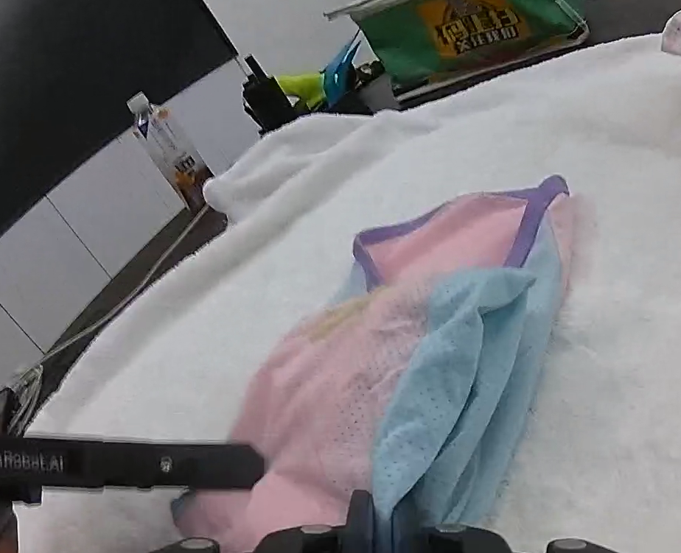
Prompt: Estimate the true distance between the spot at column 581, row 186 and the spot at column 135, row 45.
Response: around 243.3 cm

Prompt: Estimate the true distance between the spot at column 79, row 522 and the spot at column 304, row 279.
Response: around 23.1 cm

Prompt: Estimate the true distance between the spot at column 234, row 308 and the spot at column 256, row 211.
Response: around 12.6 cm

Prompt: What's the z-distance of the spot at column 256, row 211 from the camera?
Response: around 51.7 cm

